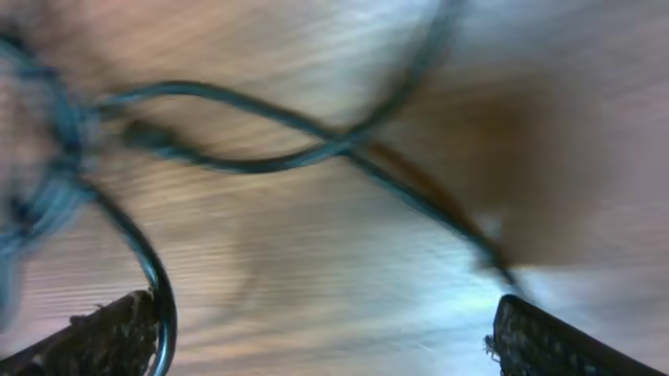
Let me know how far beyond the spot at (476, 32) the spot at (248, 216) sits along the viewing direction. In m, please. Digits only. 0.044
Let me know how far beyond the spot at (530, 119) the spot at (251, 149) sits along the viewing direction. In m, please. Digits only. 0.031
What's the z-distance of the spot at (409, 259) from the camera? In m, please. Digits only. 0.120
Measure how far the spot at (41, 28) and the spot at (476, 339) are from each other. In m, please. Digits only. 0.210
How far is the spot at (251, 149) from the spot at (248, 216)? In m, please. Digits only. 0.028
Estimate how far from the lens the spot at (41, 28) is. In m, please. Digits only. 0.138
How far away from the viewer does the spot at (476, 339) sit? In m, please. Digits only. 0.122
